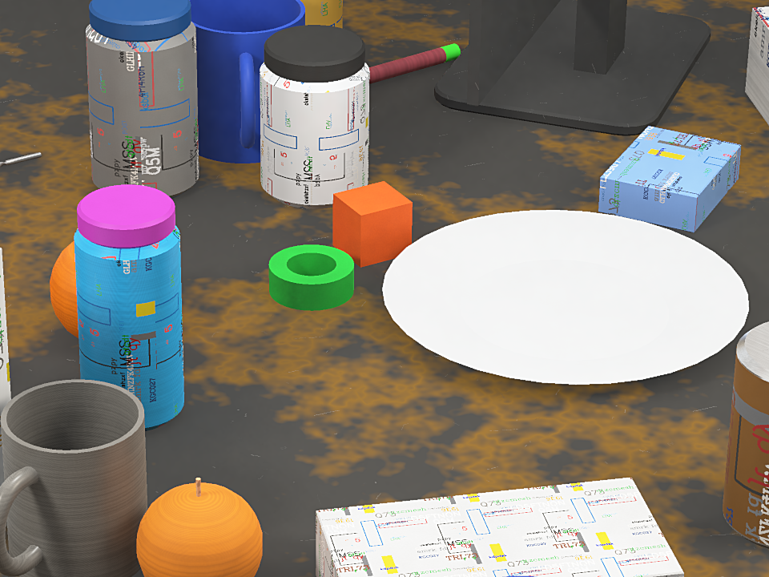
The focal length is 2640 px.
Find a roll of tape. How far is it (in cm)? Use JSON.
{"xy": [311, 277], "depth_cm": 167.3}
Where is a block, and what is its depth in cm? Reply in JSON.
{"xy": [372, 223], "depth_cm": 171.6}
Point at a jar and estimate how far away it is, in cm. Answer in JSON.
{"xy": [142, 94], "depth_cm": 176.1}
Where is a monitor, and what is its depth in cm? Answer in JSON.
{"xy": [573, 63], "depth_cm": 200.2}
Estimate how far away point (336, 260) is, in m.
1.694
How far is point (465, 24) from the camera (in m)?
2.093
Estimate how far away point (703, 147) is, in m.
1.833
